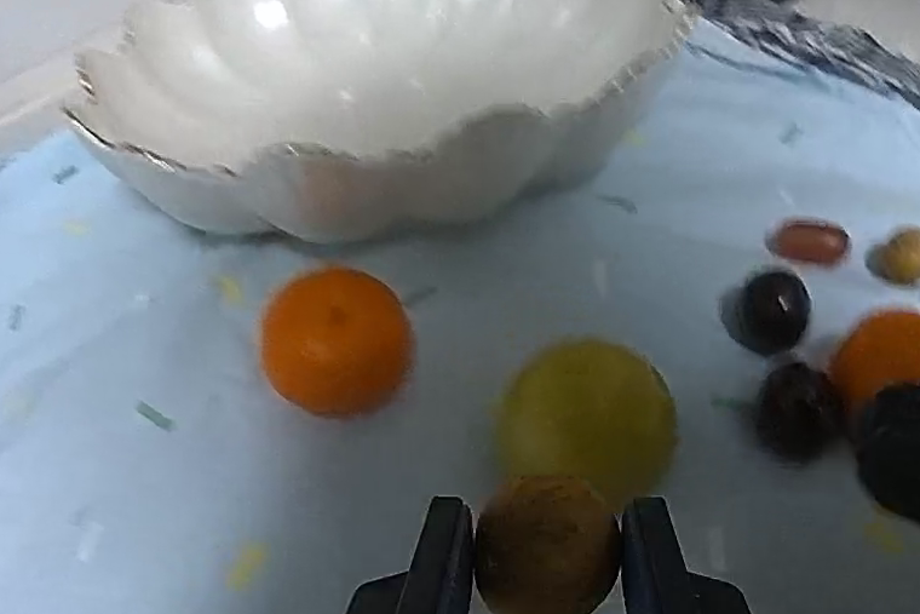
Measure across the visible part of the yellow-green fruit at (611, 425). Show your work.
Physical span ≈ 4.5 cm
Opposite edges: (508, 391), (674, 447)
Span in the image = √((674 - 508)² + (447 - 391)²) = 175 px
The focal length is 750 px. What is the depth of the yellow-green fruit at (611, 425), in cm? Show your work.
Depth = focal length × physical span / span in the image = 750 × 4.5 / 175 = 19.3 cm
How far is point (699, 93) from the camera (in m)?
0.364
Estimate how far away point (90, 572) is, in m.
0.180
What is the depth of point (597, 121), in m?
0.255
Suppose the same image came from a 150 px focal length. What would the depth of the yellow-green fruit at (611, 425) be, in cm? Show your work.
Depth = focal length × physical span / span in the image = 150 × 4.5 / 175 = 3.9 cm
